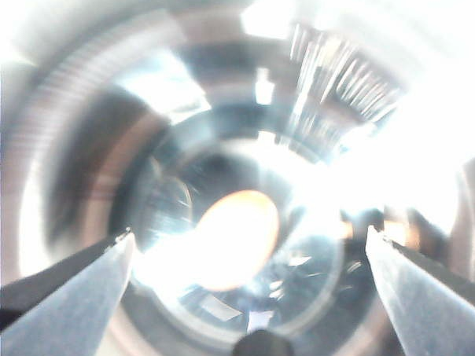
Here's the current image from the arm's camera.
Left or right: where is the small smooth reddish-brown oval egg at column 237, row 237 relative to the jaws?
left
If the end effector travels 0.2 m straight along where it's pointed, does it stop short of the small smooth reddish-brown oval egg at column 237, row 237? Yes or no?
no
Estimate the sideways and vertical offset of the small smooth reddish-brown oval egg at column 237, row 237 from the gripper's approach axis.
left 0.015 m, then down 0.066 m
